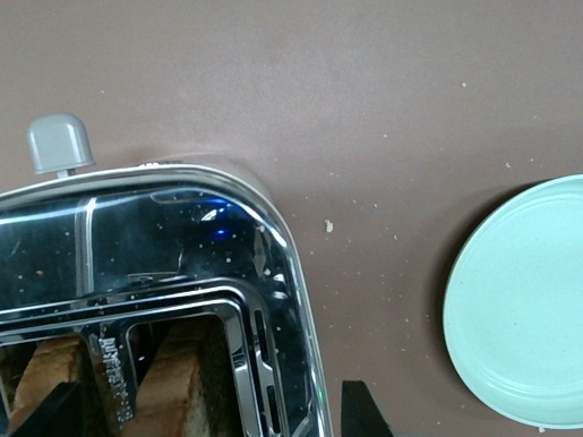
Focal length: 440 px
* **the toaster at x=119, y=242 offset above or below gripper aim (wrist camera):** Up 0.056 metres.
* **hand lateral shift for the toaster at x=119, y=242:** Left 0.033 metres.
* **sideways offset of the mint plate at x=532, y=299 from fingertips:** Right 0.239 metres.
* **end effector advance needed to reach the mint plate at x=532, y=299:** 0.177 metres.
